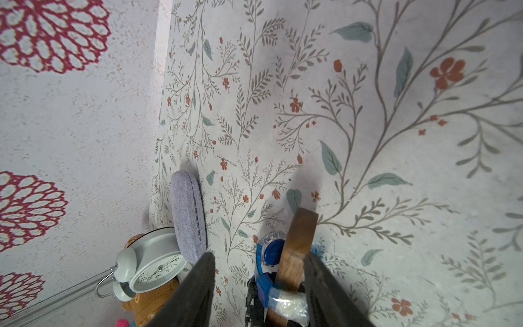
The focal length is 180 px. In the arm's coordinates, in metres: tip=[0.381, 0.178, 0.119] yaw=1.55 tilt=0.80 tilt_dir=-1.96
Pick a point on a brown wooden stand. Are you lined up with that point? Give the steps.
Brown wooden stand: pixel (300, 235)
Spot straight below the gripper: (339, 202)
Error right in the image ≈ -0.008 m
Error up in the image ≈ -0.011 m
Image right, in the arm's axes = (cos(yaw), sin(yaw)) = (cos(1.55), sin(1.55)) = (0.021, 1.000)
Image up, in the arm's axes = (-sin(yaw), cos(yaw)) = (-1.000, 0.021)
Move = error right · image right + error up · image up = -0.008 · (0.021, 1.000) + (-0.011) · (-1.000, 0.021) = (0.011, -0.008) m
Goal = tip + move = (0.381, 0.178) + (0.011, -0.008) = (0.392, 0.170) m
Length of the move = √(0.011² + (-0.008)²) = 0.014 m
Lined up (within 0.02 m)? 0.014 < 0.02, so yes
